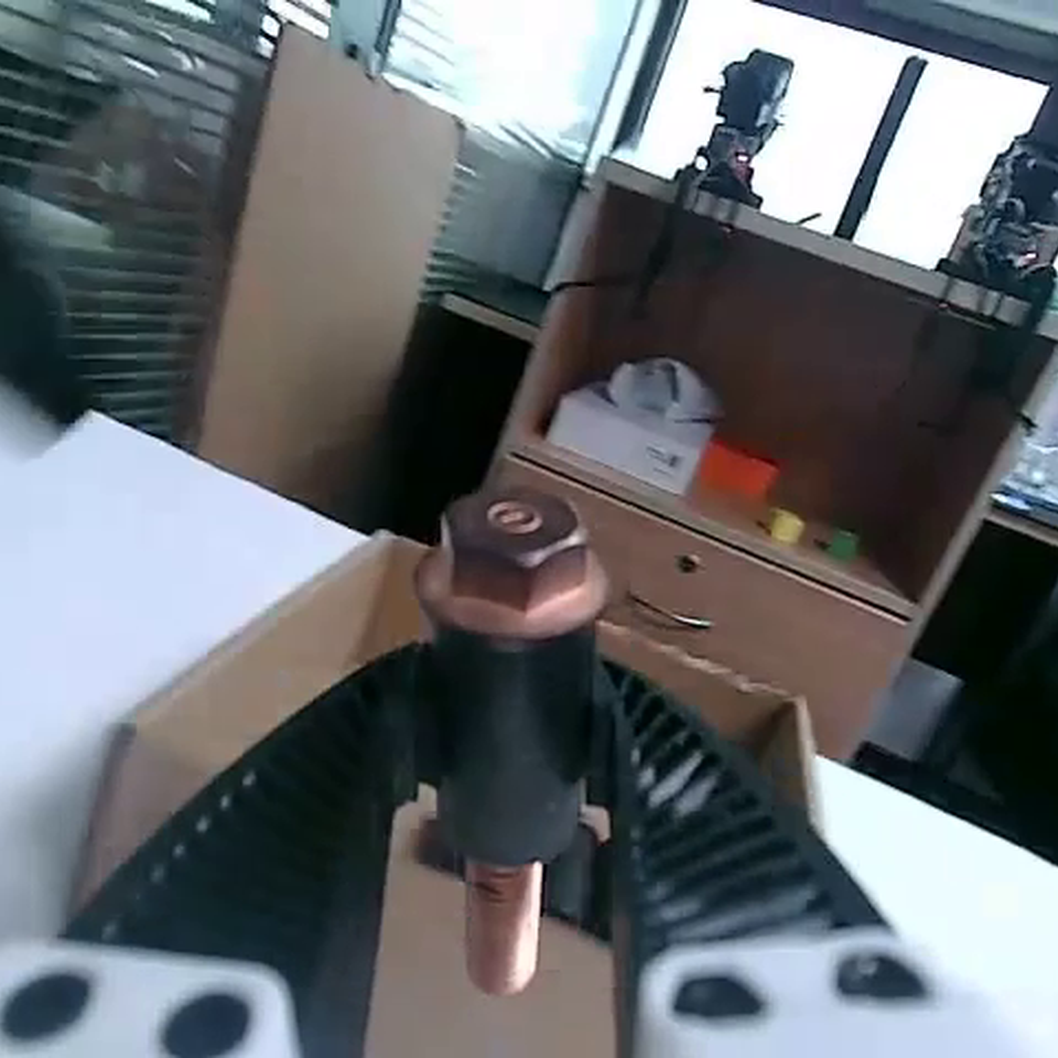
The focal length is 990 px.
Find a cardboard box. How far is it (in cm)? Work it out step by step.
Location: (660, 450)
Opposite edges: (561, 405), (697, 461)
Size in pixels = √((697 − 561)² + (461 − 405)²) = 147 px
Actual size ≈ 16.0 cm
Depth = focal length × actual size ÷ size in pixels = 990 × 16.0 ÷ 147 = 107.8 cm
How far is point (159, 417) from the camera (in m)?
0.951
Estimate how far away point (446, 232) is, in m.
1.302
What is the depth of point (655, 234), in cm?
113.2
